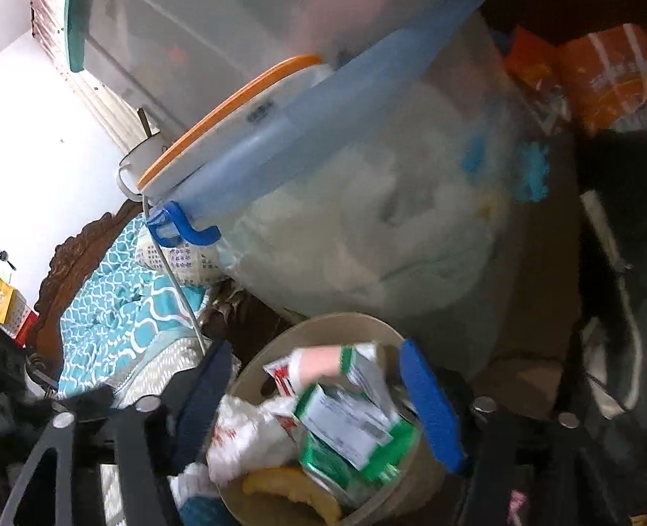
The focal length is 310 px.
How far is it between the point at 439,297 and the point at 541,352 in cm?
21.6

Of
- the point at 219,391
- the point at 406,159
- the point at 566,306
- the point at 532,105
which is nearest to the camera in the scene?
the point at 219,391

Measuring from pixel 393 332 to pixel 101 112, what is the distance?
2640 millimetres

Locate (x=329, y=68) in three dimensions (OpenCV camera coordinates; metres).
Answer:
(0.004, -0.124, 0.172)

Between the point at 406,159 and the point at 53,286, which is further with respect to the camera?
the point at 53,286

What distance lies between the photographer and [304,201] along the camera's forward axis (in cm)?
20.5

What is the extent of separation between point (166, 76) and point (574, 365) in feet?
1.94

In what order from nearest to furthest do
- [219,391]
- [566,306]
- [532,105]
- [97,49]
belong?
[219,391] → [97,49] → [566,306] → [532,105]

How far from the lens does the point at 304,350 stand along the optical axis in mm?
287

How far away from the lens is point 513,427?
6.2cm

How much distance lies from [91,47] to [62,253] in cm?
230.2

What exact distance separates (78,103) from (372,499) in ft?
9.85

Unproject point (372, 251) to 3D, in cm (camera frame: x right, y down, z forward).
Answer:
(3.5, -0.8, 22.4)

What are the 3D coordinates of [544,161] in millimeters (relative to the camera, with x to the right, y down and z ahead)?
(468, -215, 514)

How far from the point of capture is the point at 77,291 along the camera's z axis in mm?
1814

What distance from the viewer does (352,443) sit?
20.5 centimetres

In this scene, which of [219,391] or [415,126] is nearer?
[219,391]

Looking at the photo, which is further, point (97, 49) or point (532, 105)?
point (532, 105)

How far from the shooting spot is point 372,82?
0.15 metres

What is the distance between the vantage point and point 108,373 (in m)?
0.66

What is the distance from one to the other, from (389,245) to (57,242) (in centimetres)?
262.4

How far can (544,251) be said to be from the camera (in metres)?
0.41

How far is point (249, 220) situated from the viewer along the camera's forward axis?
253 millimetres
